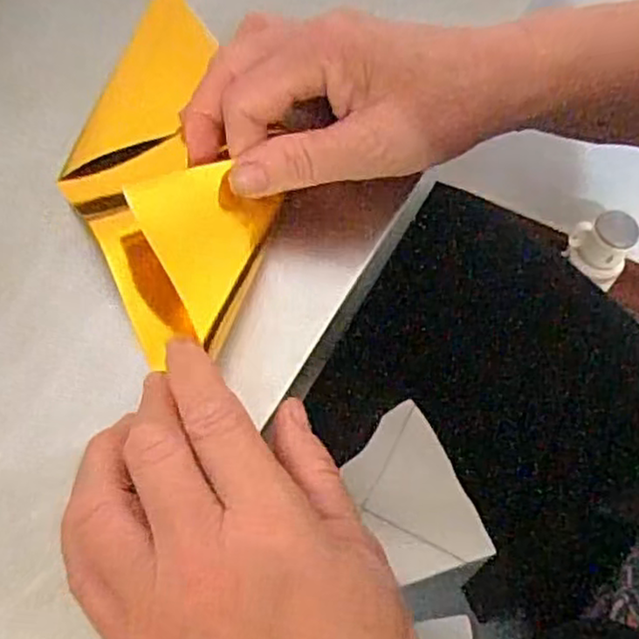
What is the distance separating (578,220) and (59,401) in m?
0.849

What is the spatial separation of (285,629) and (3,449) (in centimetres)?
13.2

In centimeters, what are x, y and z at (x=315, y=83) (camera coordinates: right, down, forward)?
(-0.2, -9.3, 28.5)

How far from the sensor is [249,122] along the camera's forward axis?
293 millimetres

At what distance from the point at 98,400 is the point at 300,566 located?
11.2 centimetres

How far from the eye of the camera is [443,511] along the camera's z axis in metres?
0.998

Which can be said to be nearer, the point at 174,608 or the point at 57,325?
the point at 174,608

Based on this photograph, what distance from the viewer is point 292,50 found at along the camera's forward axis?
0.287 meters

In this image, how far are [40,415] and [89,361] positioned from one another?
0.028m

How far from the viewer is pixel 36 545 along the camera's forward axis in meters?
0.233

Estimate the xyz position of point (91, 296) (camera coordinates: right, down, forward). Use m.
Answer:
(-0.096, -0.009, 0.290)

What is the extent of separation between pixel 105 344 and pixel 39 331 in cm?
3.1

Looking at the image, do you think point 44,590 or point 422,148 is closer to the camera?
point 44,590

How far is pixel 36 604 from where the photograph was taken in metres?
0.224

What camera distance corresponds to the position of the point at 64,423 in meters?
0.261

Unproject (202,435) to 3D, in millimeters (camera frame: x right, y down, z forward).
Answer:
(-38, 37, 220)

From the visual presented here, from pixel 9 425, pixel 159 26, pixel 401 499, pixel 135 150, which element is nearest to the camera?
pixel 9 425

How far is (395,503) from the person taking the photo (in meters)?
0.999

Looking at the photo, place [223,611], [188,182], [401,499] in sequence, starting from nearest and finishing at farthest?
[223,611], [188,182], [401,499]

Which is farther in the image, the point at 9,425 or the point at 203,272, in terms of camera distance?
the point at 203,272

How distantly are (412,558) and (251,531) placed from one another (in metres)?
0.832

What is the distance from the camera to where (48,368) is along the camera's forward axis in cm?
27.7

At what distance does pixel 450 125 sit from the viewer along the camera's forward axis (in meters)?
0.285
